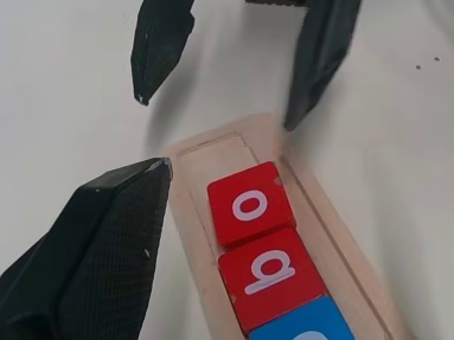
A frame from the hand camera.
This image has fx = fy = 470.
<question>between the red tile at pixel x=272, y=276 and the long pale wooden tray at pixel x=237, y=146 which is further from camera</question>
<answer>long pale wooden tray</answer>
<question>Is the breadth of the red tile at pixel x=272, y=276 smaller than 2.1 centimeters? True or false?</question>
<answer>False.</answer>
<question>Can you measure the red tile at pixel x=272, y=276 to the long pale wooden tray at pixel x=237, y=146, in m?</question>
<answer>0.076</answer>
